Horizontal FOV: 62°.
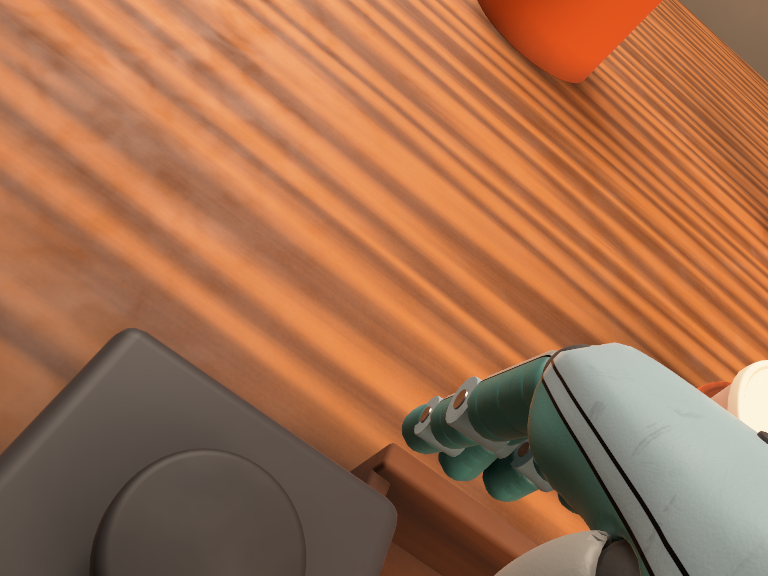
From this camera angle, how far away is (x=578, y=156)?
0.780 m

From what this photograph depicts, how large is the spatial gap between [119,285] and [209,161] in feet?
0.409

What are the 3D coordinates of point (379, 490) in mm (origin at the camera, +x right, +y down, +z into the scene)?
(-2, 96, 302)

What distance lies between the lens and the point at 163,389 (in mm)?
255

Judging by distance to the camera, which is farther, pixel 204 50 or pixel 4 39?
pixel 204 50

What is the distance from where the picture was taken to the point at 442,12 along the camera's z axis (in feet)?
2.611

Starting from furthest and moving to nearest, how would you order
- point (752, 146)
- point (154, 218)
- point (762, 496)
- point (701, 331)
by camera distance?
point (752, 146), point (701, 331), point (154, 218), point (762, 496)

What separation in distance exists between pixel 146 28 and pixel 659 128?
829mm

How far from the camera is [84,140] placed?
385mm

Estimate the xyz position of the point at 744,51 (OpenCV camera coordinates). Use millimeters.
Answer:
(1115, -732, 1963)

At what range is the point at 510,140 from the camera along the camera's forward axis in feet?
2.302

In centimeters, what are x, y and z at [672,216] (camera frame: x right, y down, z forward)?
(38.2, -9.5, 84.1)

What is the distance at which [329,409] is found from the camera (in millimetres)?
374

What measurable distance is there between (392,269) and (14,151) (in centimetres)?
25.2

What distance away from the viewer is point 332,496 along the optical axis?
0.886ft

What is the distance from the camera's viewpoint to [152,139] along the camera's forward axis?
0.415m

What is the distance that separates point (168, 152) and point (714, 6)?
6.666 ft

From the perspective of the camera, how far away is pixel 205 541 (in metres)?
0.205

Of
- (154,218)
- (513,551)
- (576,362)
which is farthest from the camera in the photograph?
(154,218)

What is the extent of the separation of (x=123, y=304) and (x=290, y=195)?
15.8cm

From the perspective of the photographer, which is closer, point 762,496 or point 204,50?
point 762,496

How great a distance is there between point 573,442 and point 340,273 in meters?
0.337

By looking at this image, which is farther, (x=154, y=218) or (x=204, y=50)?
(x=204, y=50)
